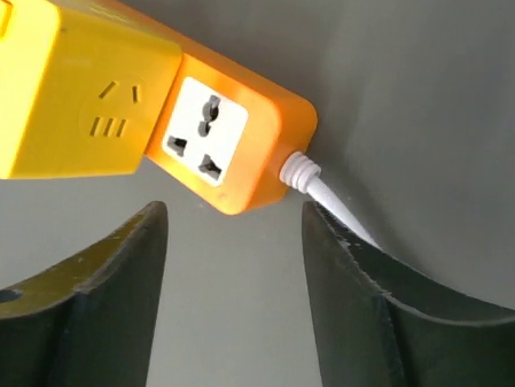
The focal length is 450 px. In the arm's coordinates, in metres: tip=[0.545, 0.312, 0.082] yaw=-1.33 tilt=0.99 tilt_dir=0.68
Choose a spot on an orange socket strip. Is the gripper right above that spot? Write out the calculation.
Orange socket strip: pixel (280, 122)
Spot straight below the gripper: (267, 203)
Offset right in the picture ≈ 0.010 m
Offset up in the picture ≈ 0.029 m
Picture right, in the arm's axes = (cos(yaw), sin(yaw)) = (cos(-1.33), sin(-1.33)) = (0.238, -0.971)
Picture up, in the arm's axes = (-sin(yaw), cos(yaw)) = (0.971, 0.238)
Move = offset right · picture right + offset up · picture up = 0.010 · (0.238, -0.971) + 0.029 · (0.971, 0.238) = (0.031, -0.003) m
Goal = tip + move = (0.545, 0.312) + (0.031, -0.003) = (0.576, 0.309) m
Distance to move = √(0.031² + (-0.003)²) = 0.031 m
Lined up (within 0.02 m)? 0.031 ≥ 0.02, so no
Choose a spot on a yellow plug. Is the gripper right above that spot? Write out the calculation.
Yellow plug: pixel (51, 83)
Spot straight below the gripper: (267, 203)
Offset right in the picture ≈ -0.040 m
Offset up in the picture ≈ 0.040 m
Picture right, in the arm's axes = (cos(yaw), sin(yaw)) = (cos(-1.33), sin(-1.33)) = (0.238, -0.971)
Picture up, in the arm's axes = (-sin(yaw), cos(yaw)) = (0.971, 0.238)
Move = offset right · picture right + offset up · picture up = -0.040 · (0.238, -0.971) + 0.040 · (0.971, 0.238) = (0.029, 0.048) m
Goal = tip + move = (0.545, 0.312) + (0.029, 0.048) = (0.574, 0.360) m
Distance to move = √(0.029² + 0.048²) = 0.056 m
Lined up (within 0.02 m)? 0.056 ≥ 0.02, so no
